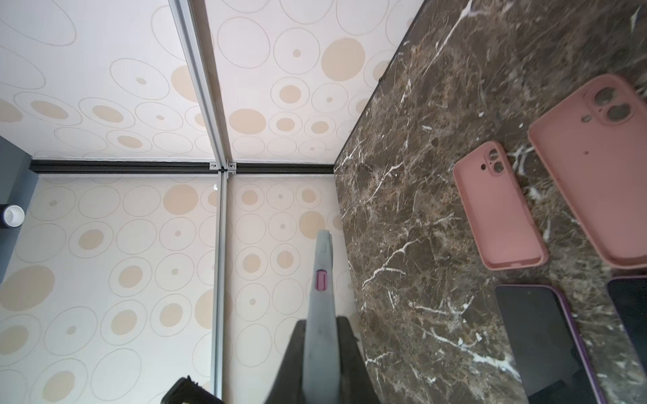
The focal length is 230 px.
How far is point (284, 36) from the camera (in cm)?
47.5
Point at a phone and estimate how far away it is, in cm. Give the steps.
Position in the image: (553, 365)
Endpoints: (514, 357), (578, 335)
Span in pixels = sqrt((578 - 514)^2 + (357 - 335)^2) = 68 px
Physical span: about 7.6 cm
Distance = focal length * physical span / span in pixels = 230 * 7.6 / 68 = 25.7 cm
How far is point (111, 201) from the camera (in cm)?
72.1
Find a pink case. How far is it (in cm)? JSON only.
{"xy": [511, 246], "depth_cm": 27.9}
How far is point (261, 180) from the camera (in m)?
0.878
